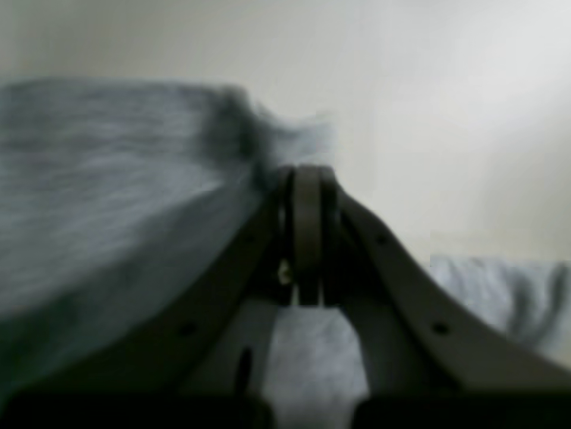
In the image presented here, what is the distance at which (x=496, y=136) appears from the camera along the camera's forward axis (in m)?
0.134

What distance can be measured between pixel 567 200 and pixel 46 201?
0.717 ft

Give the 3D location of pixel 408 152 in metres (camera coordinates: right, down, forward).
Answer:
(0.052, -0.026, 0.133)

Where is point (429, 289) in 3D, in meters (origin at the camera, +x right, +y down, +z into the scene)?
(0.030, 0.015, 0.065)

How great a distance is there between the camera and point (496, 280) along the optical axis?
0.468ft

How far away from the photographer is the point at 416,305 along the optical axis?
0.199 feet

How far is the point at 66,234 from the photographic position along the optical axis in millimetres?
120

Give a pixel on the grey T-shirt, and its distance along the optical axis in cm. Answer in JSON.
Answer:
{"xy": [66, 190], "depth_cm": 12.0}

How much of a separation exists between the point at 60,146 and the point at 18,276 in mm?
47

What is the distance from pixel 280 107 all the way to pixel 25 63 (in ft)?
0.281

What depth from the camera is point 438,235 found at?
144 millimetres

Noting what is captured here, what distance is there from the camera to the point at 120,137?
0.124m

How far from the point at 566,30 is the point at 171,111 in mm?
162

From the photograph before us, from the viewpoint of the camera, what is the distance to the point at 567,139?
136 millimetres

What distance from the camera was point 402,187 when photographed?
138mm
